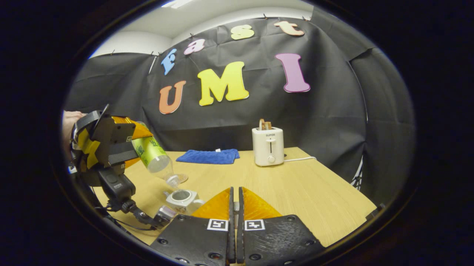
If a scanner read the photo column by column starting from the right, which would it reach first: the white toaster at (x=267, y=139) or the bottle at (x=155, y=159)? Answer: the white toaster
Which of the bottle at (x=155, y=159) or the white toaster at (x=267, y=139) could the wrist camera touch with a longer straight move? Answer: the white toaster
So that the arms' paths don't cross, which object should the right-hand arm in the image handle, the bottle at (x=155, y=159) or the white toaster at (x=267, y=139)? Answer: the white toaster
